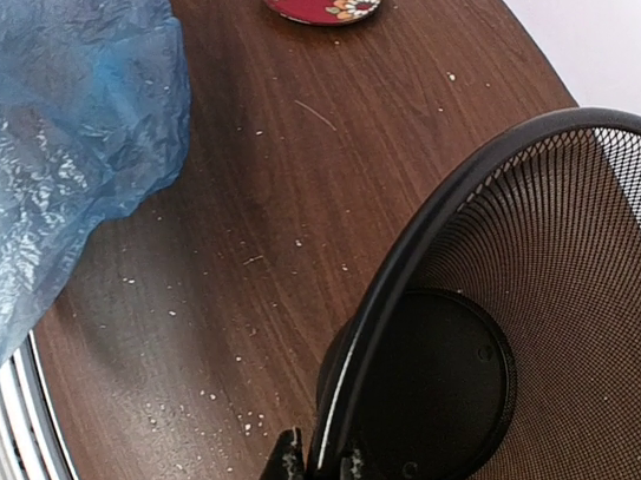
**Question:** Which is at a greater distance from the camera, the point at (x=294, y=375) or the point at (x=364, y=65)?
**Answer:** point at (x=364, y=65)

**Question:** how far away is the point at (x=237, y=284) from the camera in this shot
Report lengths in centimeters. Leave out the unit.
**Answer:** 35.2

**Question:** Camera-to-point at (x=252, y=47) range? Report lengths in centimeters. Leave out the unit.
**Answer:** 42.2

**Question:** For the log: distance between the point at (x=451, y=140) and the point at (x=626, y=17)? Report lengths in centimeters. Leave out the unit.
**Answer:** 27.7

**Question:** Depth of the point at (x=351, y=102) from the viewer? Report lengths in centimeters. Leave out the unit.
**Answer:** 41.1

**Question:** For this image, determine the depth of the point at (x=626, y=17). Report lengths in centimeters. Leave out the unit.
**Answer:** 31.9

